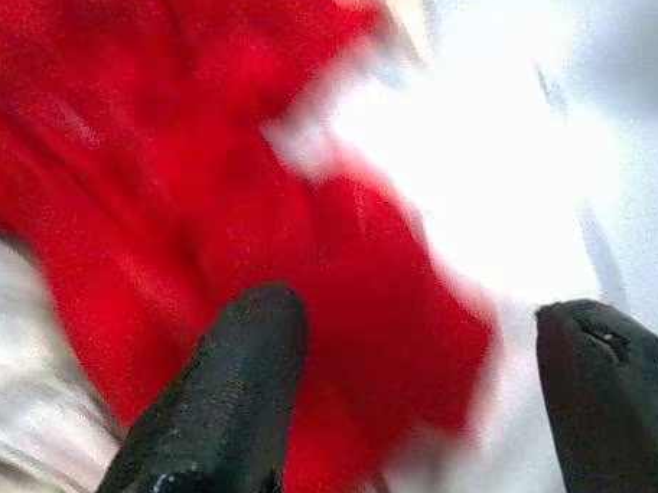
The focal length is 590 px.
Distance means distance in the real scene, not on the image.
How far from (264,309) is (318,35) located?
20.4 cm

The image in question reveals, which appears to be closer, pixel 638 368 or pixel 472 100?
pixel 638 368

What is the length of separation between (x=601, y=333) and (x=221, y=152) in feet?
0.539

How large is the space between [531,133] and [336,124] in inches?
3.48

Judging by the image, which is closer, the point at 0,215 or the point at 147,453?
the point at 147,453

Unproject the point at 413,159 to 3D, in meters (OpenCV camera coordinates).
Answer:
(0.034, -0.035, 0.238)

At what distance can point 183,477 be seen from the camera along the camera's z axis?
0.058 meters

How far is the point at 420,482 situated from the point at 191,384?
120mm

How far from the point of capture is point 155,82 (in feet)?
0.809

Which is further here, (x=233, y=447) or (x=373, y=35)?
(x=373, y=35)

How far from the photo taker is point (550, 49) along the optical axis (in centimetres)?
32.0

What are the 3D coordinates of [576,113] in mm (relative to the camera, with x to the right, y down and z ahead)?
(123, -66, 286)

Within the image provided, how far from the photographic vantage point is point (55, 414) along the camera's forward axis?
0.175m

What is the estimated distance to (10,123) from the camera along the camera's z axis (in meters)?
0.250

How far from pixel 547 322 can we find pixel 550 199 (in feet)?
0.500

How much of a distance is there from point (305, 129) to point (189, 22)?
71mm

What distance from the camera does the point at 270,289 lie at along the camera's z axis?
0.322ft

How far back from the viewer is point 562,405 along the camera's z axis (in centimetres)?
8.9

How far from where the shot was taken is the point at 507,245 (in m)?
0.215

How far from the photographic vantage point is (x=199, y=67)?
9.73 inches

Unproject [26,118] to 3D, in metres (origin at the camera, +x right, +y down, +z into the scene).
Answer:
(-0.122, -0.052, 0.247)
